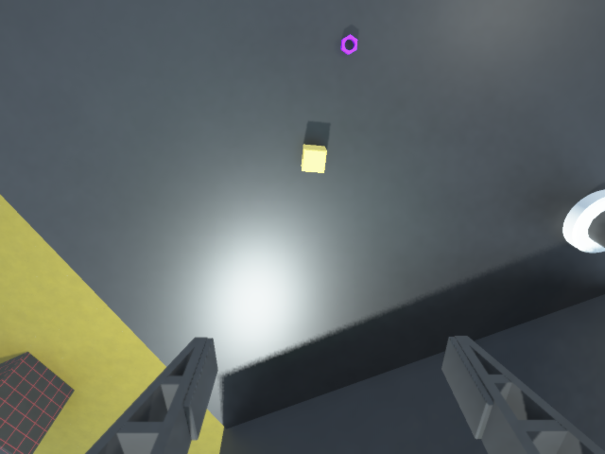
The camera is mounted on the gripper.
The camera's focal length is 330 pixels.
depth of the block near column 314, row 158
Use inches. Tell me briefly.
It's roughly 14.9 in from the lens.
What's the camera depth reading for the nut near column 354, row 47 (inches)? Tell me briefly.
About 13.7 in.
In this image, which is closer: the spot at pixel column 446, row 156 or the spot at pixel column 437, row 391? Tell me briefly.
The spot at pixel column 446, row 156, I think.
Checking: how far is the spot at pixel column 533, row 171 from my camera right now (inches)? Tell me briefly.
Its depth is about 16.8 in.
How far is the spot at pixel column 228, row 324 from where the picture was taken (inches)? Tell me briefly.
Looks like 20.4 in.
